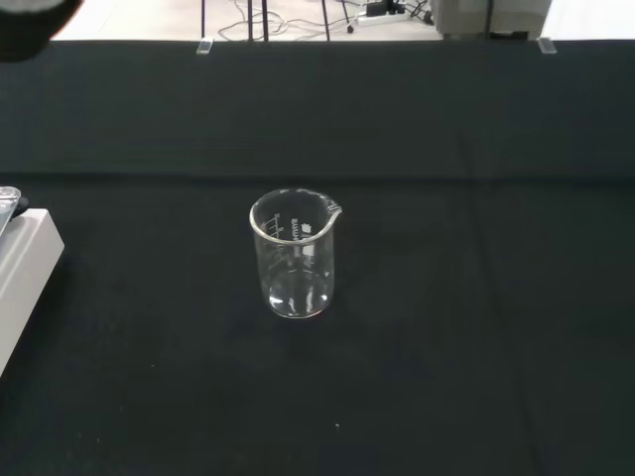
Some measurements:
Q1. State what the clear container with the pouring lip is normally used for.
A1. Holding, mixing and pouring liquids

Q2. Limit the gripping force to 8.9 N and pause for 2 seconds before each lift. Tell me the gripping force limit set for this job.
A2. The gripping force limit is 8.9 N.

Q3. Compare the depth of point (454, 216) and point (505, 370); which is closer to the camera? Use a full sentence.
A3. Between point (454, 216) and point (505, 370), the one more in the foreground is point (505, 370).

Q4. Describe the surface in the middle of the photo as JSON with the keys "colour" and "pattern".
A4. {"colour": "black", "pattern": "plain"}

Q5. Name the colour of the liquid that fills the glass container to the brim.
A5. The glass container isn't filled to the brim with any liquid; it looks empty.

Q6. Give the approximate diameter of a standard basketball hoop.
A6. About 46 cm (18 inches)

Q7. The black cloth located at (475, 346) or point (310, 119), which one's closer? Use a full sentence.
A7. Of point (310, 119) and the black cloth located at (475, 346), the lower depth value goes to the black cloth located at (475, 346).

